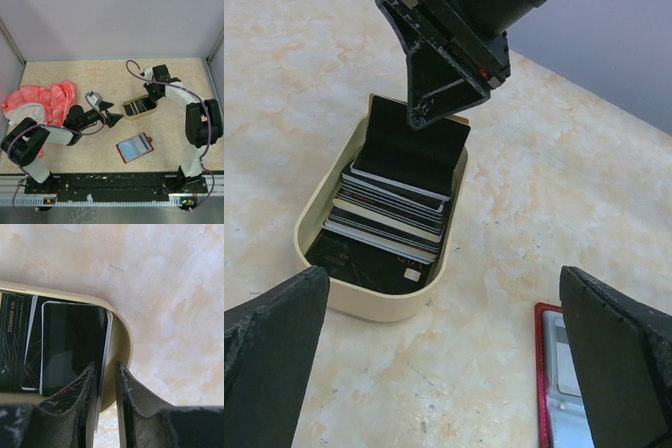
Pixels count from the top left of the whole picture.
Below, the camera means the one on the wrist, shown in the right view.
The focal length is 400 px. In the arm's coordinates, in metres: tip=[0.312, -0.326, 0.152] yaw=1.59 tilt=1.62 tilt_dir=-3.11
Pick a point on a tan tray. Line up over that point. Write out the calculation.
Tan tray: pixel (376, 303)
Where the gripper would land: (396, 404)
Gap right in the picture: about -0.020 m
Gap up in the picture: about 0.048 m
Picture right, in the arm's axes = (cos(yaw), sin(yaw)) = (cos(1.59), sin(1.59)) = (-0.019, 1.000)
Picture up, in the arm's axes = (-sin(yaw), cos(yaw)) = (-1.000, -0.019)
Move = gap right * picture right + gap up * picture up = -0.020 * (-0.019, 1.000) + 0.048 * (-1.000, -0.019) = (-0.048, -0.021) m
Goal = tip + move = (0.312, -0.326) + (-0.048, -0.021) = (0.264, -0.347) m
Length of the move = sqrt((-0.048)^2 + (-0.021)^2) = 0.052 m
Already lined up (within 0.02 m)? 0.052 >= 0.02, so no
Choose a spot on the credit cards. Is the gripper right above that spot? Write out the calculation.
Credit cards: pixel (389, 220)
Where the gripper would land: (396, 404)
Gap right in the picture: about -0.019 m
Gap up in the picture: about 0.123 m
Picture right, in the arm's axes = (cos(yaw), sin(yaw)) = (cos(1.59), sin(1.59)) = (-0.019, 1.000)
Picture up, in the arm's axes = (-sin(yaw), cos(yaw)) = (-1.000, -0.019)
Move = gap right * picture right + gap up * picture up = -0.019 * (-0.019, 1.000) + 0.123 * (-1.000, -0.019) = (-0.123, -0.021) m
Goal = tip + move = (0.312, -0.326) + (-0.123, -0.021) = (0.189, -0.347) m
Length of the move = sqrt((-0.123)^2 + (-0.021)^2) = 0.125 m
Lined up (within 0.02 m)? 0.125 >= 0.02, so no
